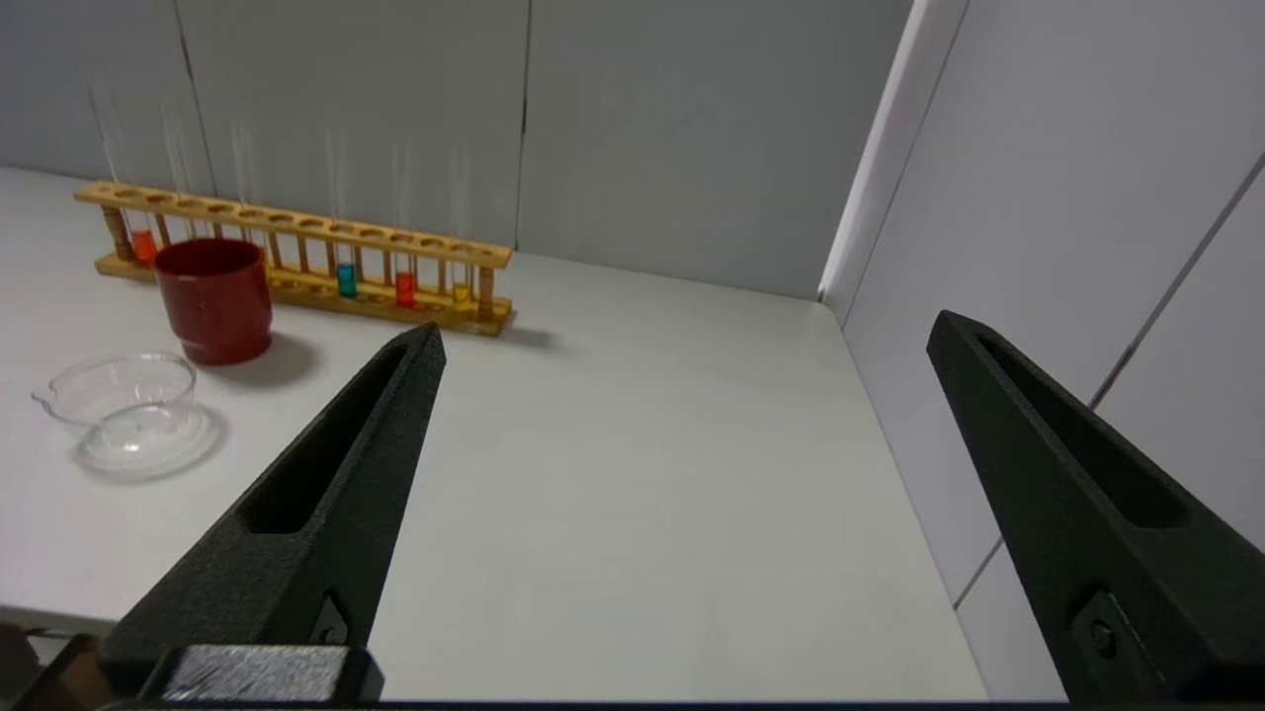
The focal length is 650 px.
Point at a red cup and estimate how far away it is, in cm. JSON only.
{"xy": [212, 282], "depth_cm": 50.8}
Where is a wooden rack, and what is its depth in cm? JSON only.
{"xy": [274, 228], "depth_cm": 60.8}
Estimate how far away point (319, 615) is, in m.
0.078
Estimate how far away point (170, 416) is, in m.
0.496
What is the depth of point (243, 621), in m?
0.066
